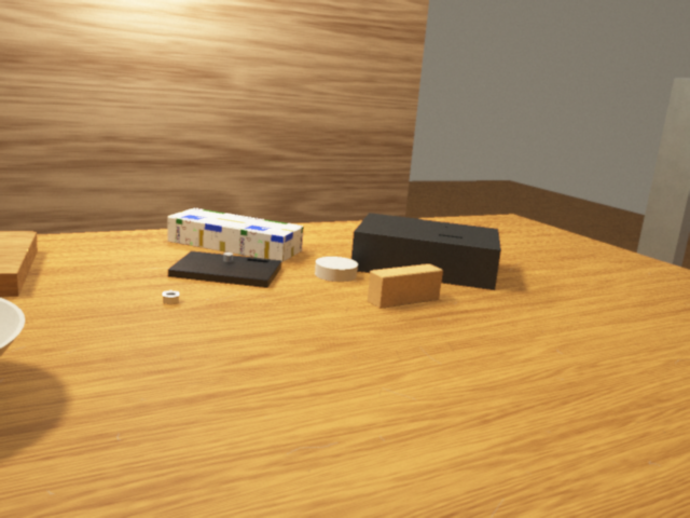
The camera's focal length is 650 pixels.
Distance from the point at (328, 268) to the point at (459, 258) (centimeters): 12.8
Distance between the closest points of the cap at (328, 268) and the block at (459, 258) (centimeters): 0.4
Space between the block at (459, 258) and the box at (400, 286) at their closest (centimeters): 3.9
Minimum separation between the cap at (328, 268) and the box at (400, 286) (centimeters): 5.4
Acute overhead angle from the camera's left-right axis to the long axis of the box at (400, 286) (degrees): 33
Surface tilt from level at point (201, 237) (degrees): 90
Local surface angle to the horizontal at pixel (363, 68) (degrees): 90
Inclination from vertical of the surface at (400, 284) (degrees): 0
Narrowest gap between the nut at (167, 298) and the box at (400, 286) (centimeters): 15.9
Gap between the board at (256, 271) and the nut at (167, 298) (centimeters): 5.2
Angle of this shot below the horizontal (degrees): 16
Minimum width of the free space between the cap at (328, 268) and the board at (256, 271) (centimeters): 3.4
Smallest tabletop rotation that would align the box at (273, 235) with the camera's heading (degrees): 72
